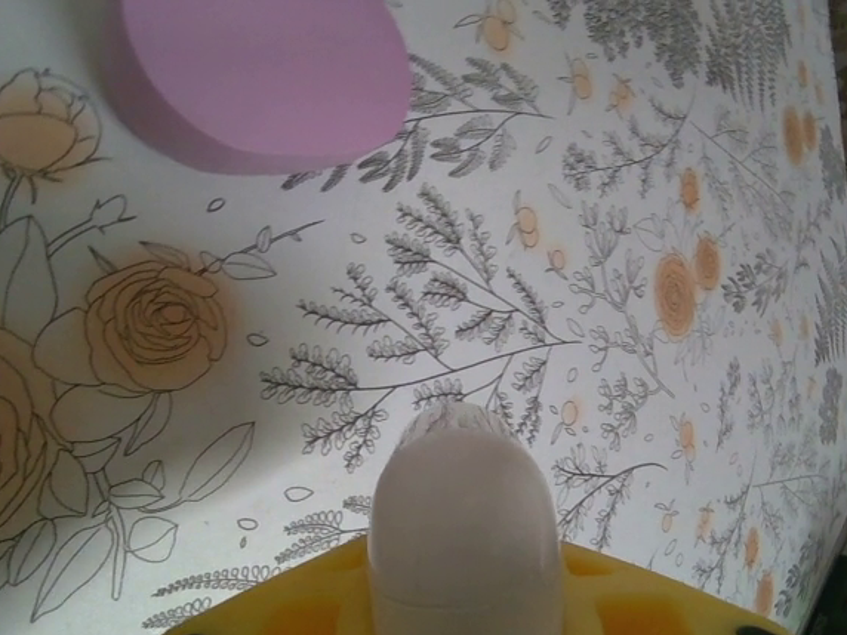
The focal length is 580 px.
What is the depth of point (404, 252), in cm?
15.8
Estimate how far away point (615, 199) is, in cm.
23.2
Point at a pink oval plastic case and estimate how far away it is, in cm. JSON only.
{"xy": [245, 88], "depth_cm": 10.3}
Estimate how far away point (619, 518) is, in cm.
22.9
